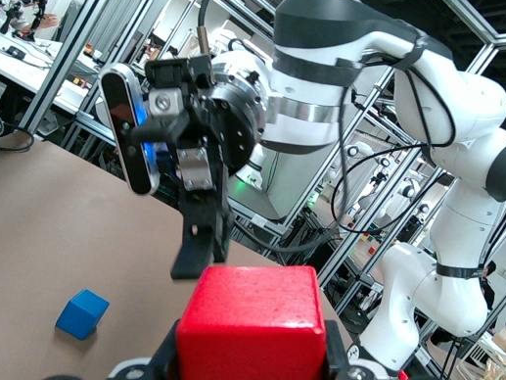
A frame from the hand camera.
The real-world width of the blue block at pixel column 85, row 308 is close to 0.052 metres.
Weighing the blue block at pixel column 85, row 308 against the red block at pixel column 251, row 333 for camera distance, the nearer is the red block.
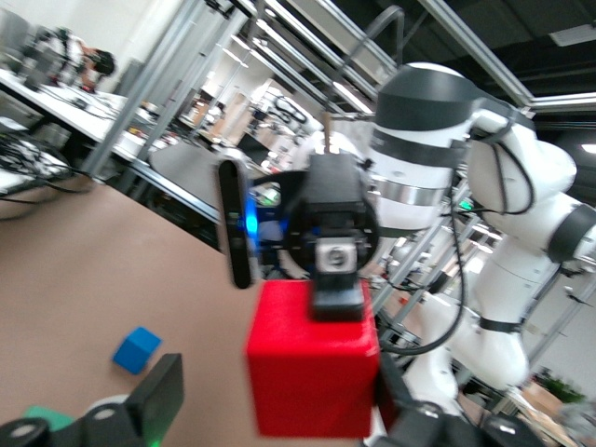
Weighing the blue block at pixel column 133, row 354 against the red block at pixel column 313, row 370 for camera distance, the nearer is the red block.
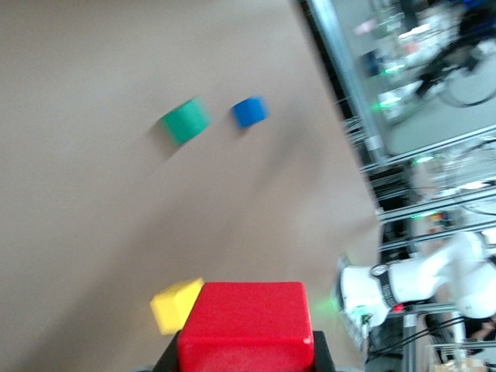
Weighing the blue block at pixel column 252, row 111 against the red block at pixel column 245, row 345 for camera distance, the nearer is the red block.
